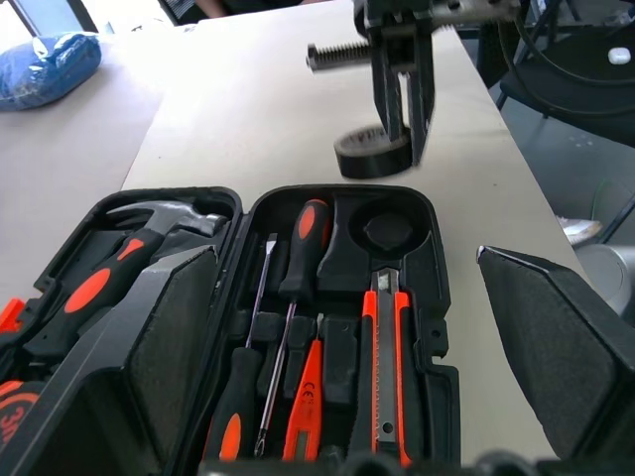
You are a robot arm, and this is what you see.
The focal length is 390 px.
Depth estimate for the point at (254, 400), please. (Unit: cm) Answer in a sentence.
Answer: The camera sees the point at (254, 400) at a depth of 21.8 cm.
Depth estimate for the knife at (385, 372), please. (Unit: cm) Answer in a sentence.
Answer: The camera sees the knife at (385, 372) at a depth of 21.0 cm.
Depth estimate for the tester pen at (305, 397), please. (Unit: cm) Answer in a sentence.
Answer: The camera sees the tester pen at (305, 397) at a depth of 21.1 cm.
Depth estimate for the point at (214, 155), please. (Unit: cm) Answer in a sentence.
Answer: The camera sees the point at (214, 155) at a depth of 41.7 cm.
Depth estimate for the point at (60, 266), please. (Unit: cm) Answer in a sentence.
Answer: The camera sees the point at (60, 266) at a depth of 29.6 cm.
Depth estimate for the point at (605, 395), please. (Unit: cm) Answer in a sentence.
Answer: The camera sees the point at (605, 395) at a depth of 6.0 cm.
